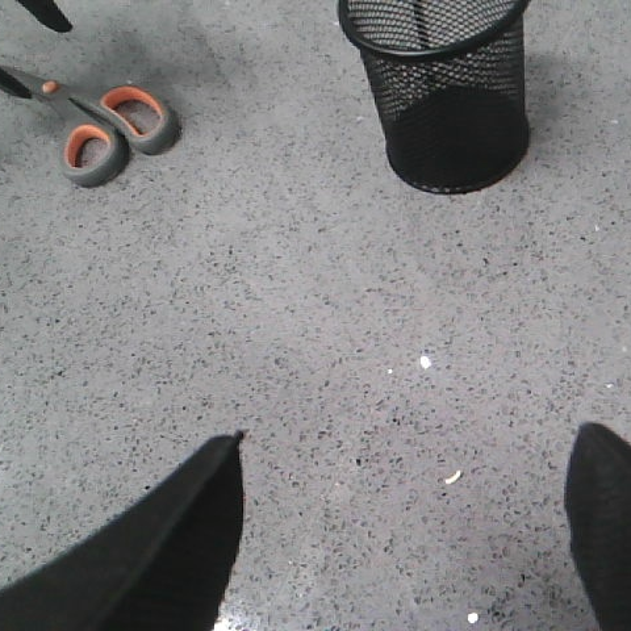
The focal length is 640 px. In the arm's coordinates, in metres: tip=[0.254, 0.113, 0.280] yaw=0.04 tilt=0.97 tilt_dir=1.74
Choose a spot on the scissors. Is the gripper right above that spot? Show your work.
Scissors: at (92, 117)
Going straight down, the gripper lands at: (492, 615)
Error right in the picture: about -0.235 m
Error up in the picture: about 0.315 m
Picture right, in the arm's axes = (cos(yaw), sin(yaw)) = (cos(0.04), sin(0.04)) = (0.999, 0.040)
Picture up, in the arm's axes = (-sin(yaw), cos(yaw)) = (-0.040, 0.999)
Move = error right * picture right + error up * picture up = -0.235 * (0.999, 0.040) + 0.315 * (-0.040, 0.999) = (-0.247, 0.305) m
Goal = tip + move = (0.254, 0.113) + (-0.247, 0.305) = (0.007, 0.418) m
Distance to move = sqrt((-0.247)^2 + 0.305^2) = 0.392 m
Lined up (within 0.02 m)? 0.392 >= 0.02, so no
